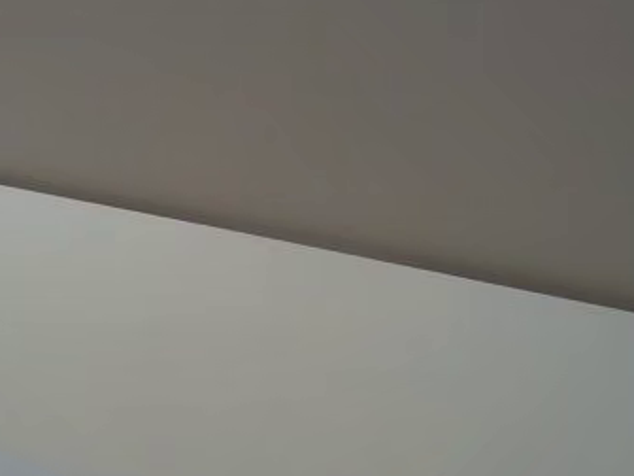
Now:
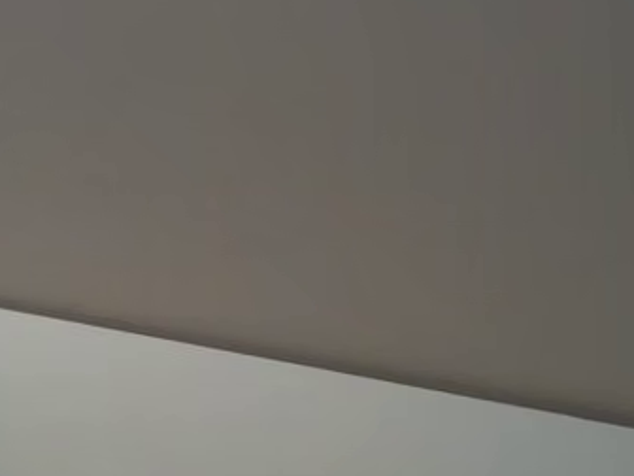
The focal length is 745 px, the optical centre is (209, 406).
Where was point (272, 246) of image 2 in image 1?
[325, 96]
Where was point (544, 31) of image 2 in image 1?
out of view
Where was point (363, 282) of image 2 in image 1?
[438, 145]
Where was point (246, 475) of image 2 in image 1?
[301, 381]
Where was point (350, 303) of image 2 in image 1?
[418, 172]
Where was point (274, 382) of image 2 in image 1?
[322, 270]
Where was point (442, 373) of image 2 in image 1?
[525, 263]
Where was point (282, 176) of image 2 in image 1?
out of view
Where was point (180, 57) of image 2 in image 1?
out of view
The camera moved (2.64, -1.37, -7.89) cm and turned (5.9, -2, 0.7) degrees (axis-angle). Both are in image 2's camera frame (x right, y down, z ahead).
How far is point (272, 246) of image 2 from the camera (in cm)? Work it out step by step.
Match in image 1: (325, 96)
Lens distortion: small
Without the rotation = (325, 96) rotated by (-5.9, 2, -0.7) degrees = (344, 180)
Parallax in x = 344 - 272 = 72 px
Pixels from centre = 344 - 209 = 135 px
Depth = (focal length · move right - pixels from centre · move ahead) / parallax = (745 · 2.64 - 135 · (-7.89)) / 72 = (1966.8 - (-1065.15)) / 72 = 3031.95 / 72 = 42.1 cm
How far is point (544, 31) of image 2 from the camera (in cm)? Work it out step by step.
Match in image 1: out of view, so can't triangulate
Estimated depth ≈ 33.3 cm
